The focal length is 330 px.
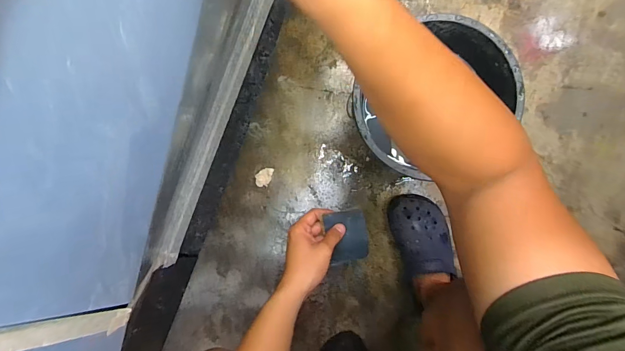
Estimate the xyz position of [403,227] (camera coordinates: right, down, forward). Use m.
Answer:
(0.198, 0.113, 0.719)

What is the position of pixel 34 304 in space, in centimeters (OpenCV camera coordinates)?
(-16.7, 7.8, 20.0)

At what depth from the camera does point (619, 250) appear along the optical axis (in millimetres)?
724

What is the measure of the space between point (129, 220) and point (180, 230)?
0.149 m

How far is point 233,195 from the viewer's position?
0.801m

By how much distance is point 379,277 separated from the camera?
2.524 ft

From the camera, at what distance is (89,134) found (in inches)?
7.39

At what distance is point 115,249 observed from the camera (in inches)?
9.56

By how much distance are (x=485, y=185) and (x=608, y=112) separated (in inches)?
27.17

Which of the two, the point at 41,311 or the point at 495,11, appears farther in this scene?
the point at 495,11

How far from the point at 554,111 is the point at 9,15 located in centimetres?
90.3

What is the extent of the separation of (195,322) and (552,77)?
99.8cm

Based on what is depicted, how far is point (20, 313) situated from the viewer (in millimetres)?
193

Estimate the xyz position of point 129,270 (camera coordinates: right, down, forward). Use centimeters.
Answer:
(-15.0, 7.8, 27.1)

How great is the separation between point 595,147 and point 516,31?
0.313 m

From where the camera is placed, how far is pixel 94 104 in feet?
0.600

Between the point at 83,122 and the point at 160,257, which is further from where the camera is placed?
the point at 160,257

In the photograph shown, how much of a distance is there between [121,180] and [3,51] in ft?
0.321

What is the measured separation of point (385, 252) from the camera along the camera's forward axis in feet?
2.523

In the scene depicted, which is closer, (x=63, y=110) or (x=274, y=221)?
(x=63, y=110)

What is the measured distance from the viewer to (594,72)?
0.742m

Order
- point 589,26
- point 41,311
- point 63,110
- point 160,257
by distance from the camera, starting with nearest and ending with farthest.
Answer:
point 63,110 → point 41,311 → point 160,257 → point 589,26

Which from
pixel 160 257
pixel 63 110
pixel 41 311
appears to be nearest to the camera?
pixel 63 110
